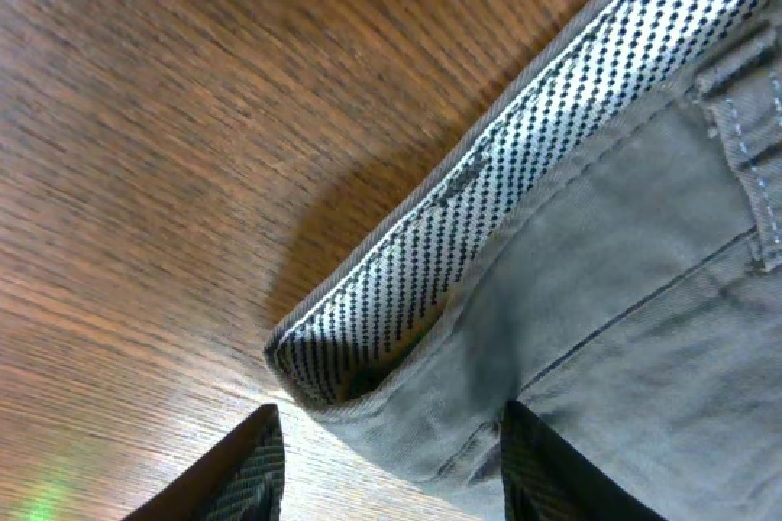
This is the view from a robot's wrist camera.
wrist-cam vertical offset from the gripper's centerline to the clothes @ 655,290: up: 22 mm
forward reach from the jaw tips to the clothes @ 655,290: 17 mm
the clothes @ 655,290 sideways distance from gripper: right: 57 mm
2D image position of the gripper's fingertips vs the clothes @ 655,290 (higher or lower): lower
